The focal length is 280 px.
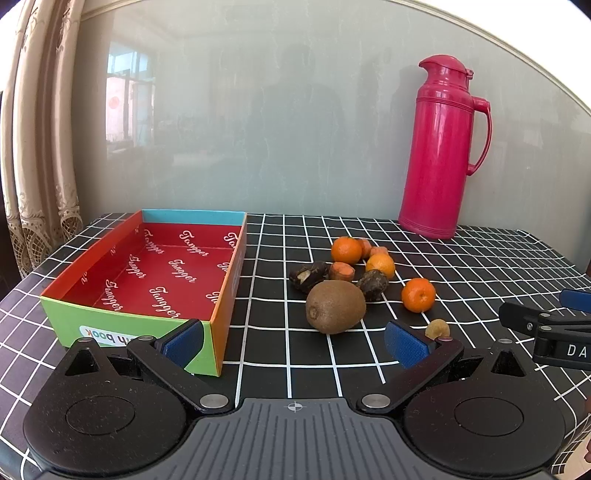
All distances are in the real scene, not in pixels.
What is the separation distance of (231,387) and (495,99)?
834mm

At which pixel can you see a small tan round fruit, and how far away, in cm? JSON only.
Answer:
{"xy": [437, 328], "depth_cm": 23.6}

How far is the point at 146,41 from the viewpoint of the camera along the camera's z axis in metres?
0.411

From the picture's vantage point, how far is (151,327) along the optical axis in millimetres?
168

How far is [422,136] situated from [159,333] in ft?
1.790

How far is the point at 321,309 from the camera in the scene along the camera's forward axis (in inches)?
9.40

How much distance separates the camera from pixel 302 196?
0.596m

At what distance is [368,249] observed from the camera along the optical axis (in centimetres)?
39.3

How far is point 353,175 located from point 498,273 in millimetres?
365

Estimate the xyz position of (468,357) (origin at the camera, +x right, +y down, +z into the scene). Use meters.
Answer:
(0.061, 0.036, 0.077)

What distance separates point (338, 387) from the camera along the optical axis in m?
0.200

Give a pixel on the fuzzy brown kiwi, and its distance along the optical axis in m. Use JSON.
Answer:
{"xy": [335, 306], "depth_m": 0.239}

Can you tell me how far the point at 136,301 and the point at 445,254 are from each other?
491 millimetres

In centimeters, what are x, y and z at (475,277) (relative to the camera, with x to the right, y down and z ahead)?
(29.4, 3.8, 37.7)

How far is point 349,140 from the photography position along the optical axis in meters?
0.550

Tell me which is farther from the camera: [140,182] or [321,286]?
[140,182]

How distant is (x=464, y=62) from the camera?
0.459 metres

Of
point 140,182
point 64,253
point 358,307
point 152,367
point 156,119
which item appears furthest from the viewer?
point 140,182

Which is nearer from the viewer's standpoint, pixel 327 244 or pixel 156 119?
pixel 327 244

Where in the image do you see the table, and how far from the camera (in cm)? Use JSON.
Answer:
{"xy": [480, 266], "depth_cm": 41.4}
